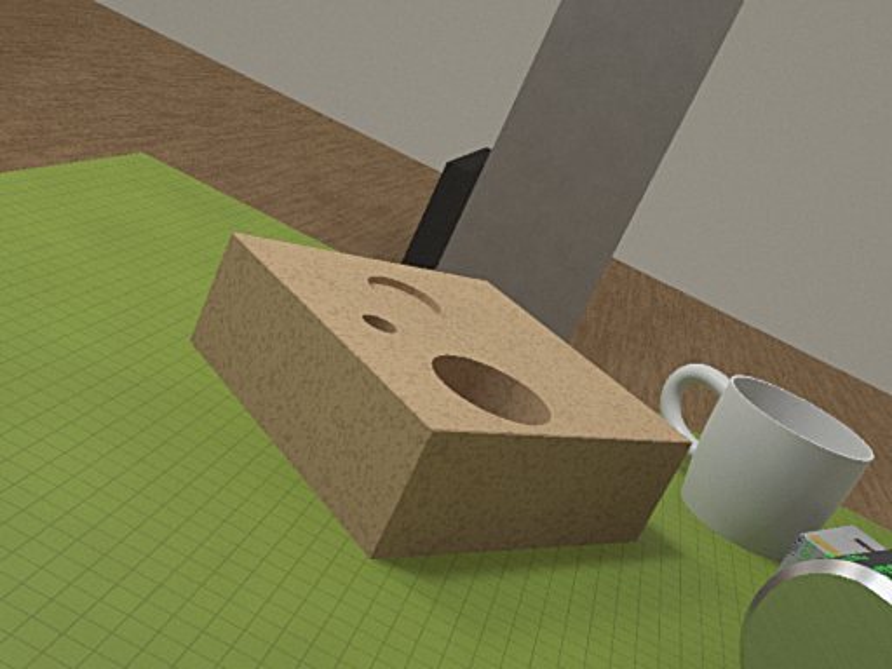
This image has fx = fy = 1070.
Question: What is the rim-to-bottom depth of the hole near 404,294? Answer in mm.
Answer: 4 mm

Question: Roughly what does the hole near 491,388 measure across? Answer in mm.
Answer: 46 mm

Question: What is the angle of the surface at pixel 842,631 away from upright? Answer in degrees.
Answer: 0 deg

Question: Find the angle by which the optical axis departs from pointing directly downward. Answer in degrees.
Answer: 73 deg

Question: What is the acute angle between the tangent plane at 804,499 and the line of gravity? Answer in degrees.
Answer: 4 deg

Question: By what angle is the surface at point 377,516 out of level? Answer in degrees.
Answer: 90 deg

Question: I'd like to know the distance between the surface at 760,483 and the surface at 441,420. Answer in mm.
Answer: 198 mm

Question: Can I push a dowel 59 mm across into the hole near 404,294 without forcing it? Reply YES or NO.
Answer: NO

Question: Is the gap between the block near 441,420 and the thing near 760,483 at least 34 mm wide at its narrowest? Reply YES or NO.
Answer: YES

